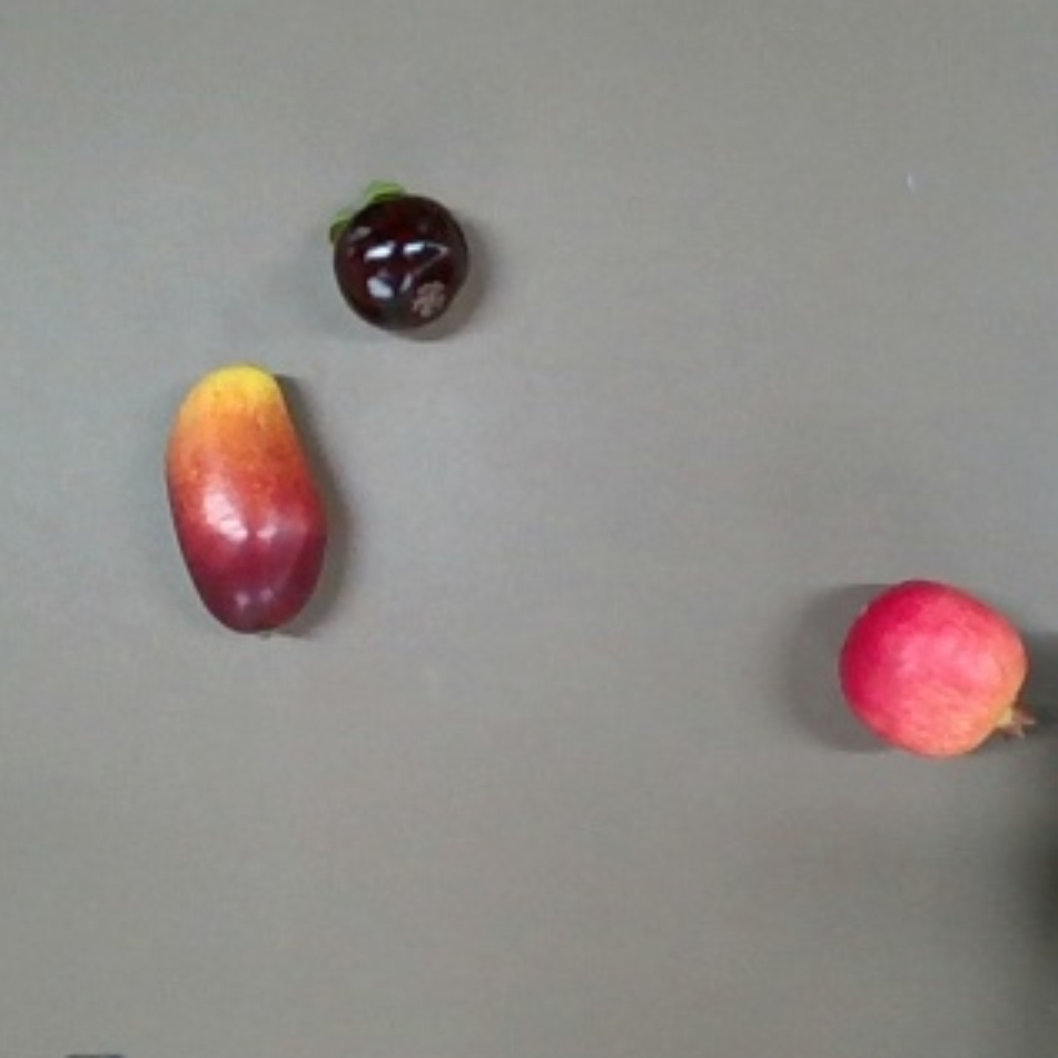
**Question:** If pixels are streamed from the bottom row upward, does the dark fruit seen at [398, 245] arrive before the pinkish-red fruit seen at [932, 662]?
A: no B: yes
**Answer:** A: no

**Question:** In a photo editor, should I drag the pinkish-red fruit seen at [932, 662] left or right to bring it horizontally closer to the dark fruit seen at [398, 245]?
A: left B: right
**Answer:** A: left

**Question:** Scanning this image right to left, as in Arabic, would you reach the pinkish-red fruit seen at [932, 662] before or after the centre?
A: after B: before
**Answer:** B: before

